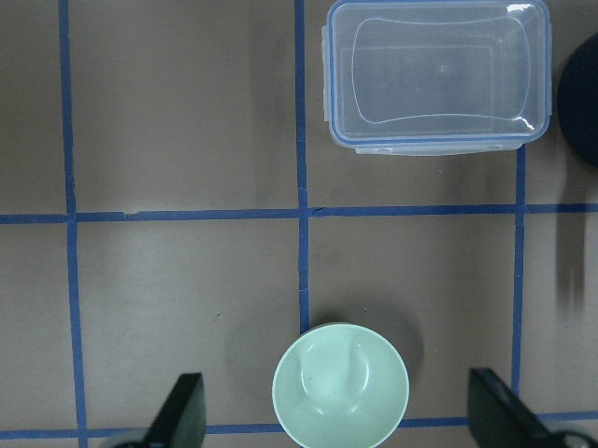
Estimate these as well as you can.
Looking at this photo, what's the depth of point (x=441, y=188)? 18.4in
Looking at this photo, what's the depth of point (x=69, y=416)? 18.6in
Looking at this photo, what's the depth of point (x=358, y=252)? 18.5in
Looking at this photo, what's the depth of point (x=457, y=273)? 18.7in
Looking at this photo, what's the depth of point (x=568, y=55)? 18.2in
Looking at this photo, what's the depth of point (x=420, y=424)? 19.2in
